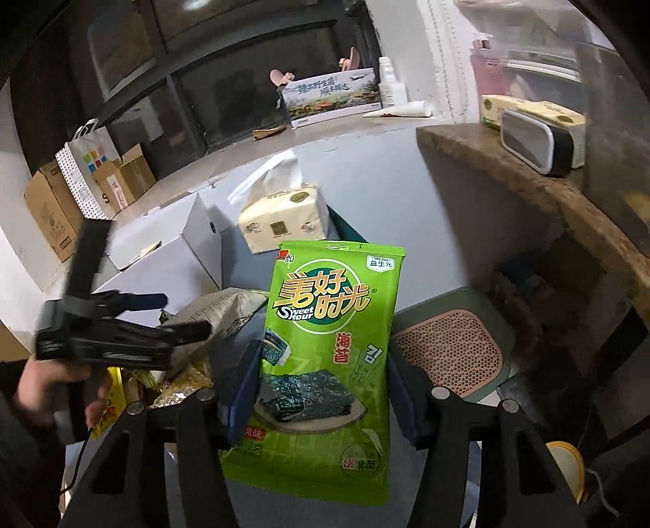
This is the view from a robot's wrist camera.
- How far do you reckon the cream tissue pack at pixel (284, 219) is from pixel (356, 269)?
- 27.9 centimeters
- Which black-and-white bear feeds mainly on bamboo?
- The giant panda
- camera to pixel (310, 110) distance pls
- 64.3 centimeters
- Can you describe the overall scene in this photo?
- A black gripper holds up a bright green snack packet in a cluttered room, while a hand at the left holds another black device. Behind it are boxes, tissue packs and a window with a ledge. A wooden shelf on the right holds more household items.
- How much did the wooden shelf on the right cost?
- The photo doesn't show what the shelf cost, so I can't tell.
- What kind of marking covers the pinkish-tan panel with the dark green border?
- Small dark spots
